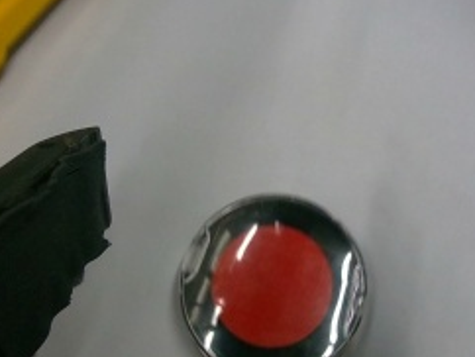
Would you mind estimating how wide the flat red disc is? I need it in centimetres. Answer in a sentence.
Edge to edge, the flat red disc spans 3.9 cm.
From where this photo was taken, how far away is the flat red disc? I need it in centimetres. Answer in a sentence.
Relative to the camera, the flat red disc sits at a depth of 14.0 cm.
